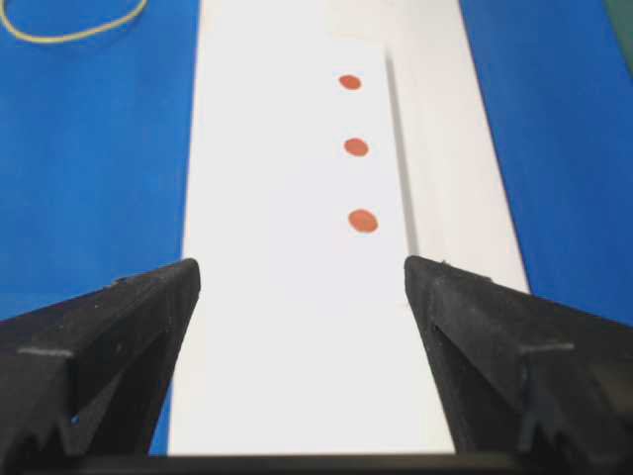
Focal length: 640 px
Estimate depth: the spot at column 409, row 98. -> 47.6 centimetres
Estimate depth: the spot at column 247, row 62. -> 47.2 centimetres
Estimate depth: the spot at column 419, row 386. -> 35.8 centimetres
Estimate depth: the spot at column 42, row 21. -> 46.5 centimetres
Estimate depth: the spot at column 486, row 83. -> 49.3 centimetres
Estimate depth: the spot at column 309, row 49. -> 48.7 centimetres
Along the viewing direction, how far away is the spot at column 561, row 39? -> 53.3 centimetres
